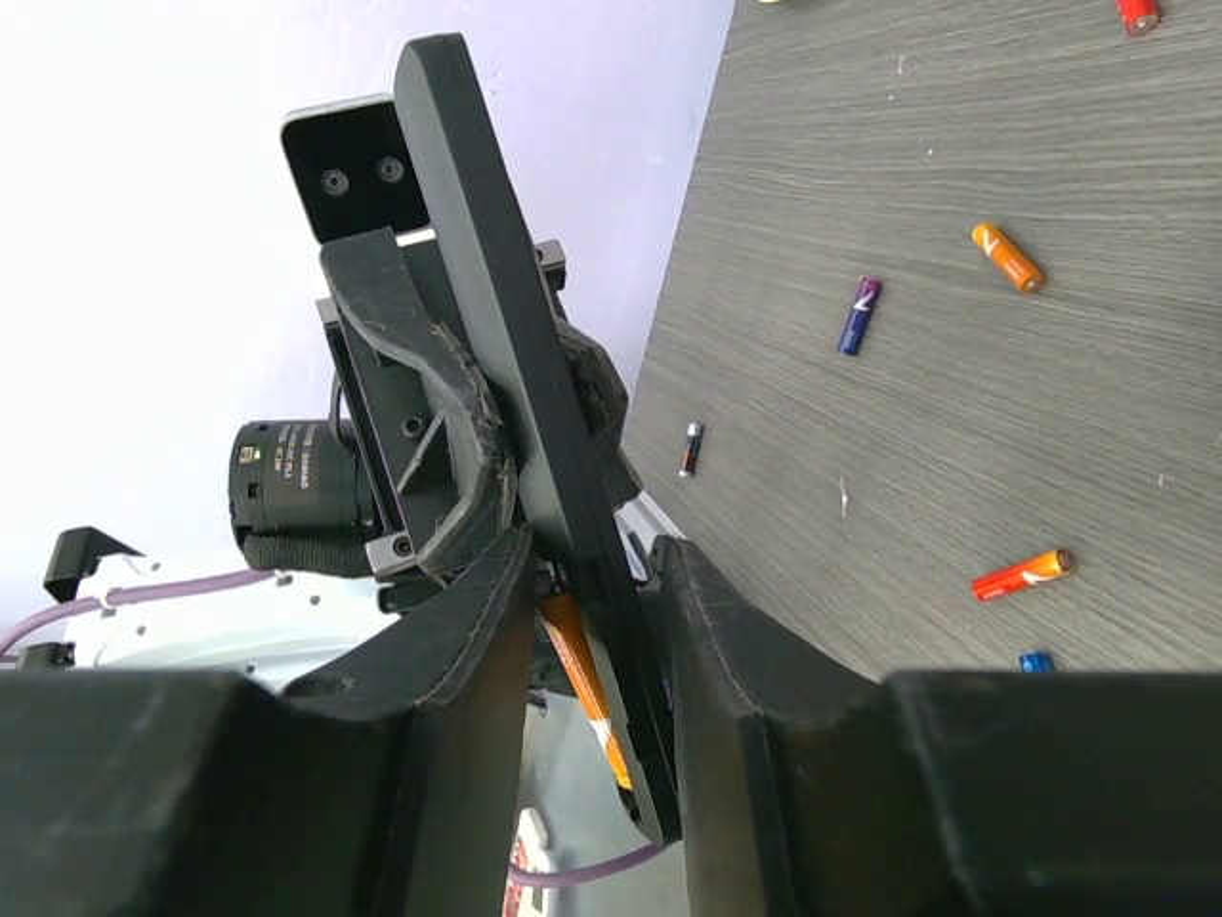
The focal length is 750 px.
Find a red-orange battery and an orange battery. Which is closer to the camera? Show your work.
Red-orange battery: at (1045, 568), depth ≈ 28.6 cm
Orange battery: at (1003, 253), depth ≈ 32.2 cm
Depths: 28.6 < 32.2
Answer: red-orange battery
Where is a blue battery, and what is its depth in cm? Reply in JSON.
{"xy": [867, 287], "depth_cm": 40.5}
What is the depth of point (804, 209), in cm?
47.9
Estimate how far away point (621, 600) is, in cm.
12.7
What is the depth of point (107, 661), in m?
0.35
